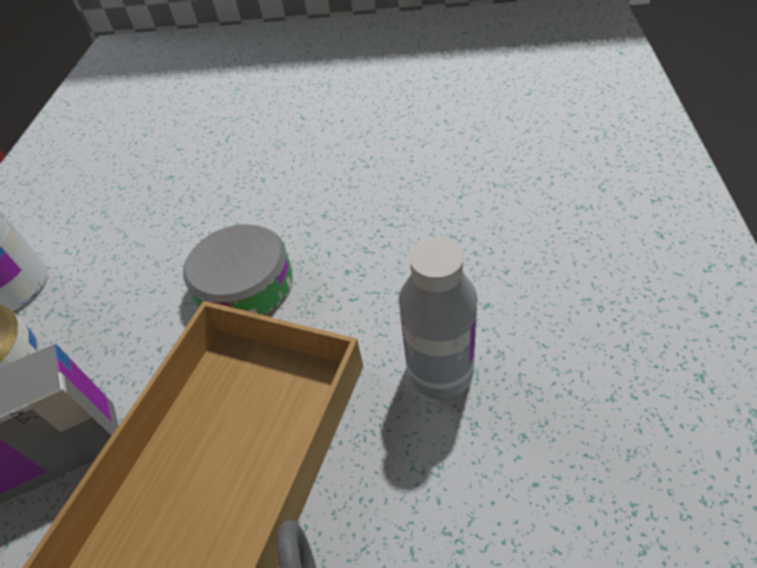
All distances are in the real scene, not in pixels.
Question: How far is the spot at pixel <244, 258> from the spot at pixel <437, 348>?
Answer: Approx. 19 cm

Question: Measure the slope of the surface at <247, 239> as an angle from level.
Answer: Approx. 0°

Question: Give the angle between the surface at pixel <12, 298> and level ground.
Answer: Approx. 90°

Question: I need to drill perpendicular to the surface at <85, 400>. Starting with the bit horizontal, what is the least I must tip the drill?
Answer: Approx. 0°

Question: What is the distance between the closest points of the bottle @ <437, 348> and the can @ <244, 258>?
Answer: Approx. 12 cm

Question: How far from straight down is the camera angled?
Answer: Approx. 41°

